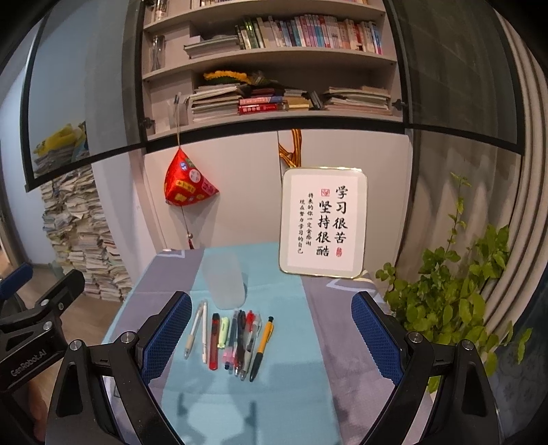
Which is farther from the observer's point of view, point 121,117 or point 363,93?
point 363,93

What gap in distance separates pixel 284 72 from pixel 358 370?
1.08 meters

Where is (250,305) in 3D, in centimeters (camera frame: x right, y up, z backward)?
(-4.4, -14.3, -40.4)

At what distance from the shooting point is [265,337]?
0.33 m

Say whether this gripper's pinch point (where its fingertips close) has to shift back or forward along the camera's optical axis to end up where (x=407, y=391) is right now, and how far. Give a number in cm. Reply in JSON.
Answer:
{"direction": "back", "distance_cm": 8.9}

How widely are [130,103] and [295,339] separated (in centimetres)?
90.1

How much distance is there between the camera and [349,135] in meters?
0.65

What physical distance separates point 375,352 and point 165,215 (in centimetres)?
86.9

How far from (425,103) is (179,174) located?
95.0cm

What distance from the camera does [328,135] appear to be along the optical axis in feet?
2.15

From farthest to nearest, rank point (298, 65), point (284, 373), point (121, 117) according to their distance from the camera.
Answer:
point (298, 65)
point (121, 117)
point (284, 373)

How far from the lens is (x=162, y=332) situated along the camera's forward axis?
73mm

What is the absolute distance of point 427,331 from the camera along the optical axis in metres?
0.43

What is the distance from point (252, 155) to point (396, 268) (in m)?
0.92

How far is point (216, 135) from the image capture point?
0.67 m

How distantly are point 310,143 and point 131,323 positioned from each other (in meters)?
0.74

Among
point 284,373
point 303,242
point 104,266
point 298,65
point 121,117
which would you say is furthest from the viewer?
point 104,266

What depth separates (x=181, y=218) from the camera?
2.601 feet

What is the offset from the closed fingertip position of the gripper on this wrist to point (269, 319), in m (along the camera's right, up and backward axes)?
(-0.007, -0.119, -0.233)

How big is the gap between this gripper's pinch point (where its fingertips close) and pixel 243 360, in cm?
22.3

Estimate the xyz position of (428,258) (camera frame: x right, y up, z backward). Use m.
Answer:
(0.414, -0.067, -0.447)

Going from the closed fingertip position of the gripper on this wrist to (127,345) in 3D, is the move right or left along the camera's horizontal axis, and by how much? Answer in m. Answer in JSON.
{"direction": "left", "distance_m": 0.057}

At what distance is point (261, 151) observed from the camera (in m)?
0.68

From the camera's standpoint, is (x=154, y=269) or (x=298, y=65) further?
(x=298, y=65)

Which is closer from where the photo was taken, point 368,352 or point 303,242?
point 368,352

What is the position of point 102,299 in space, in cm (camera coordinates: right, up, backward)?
(-120.2, -46.4, -108.0)

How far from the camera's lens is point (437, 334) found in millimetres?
430
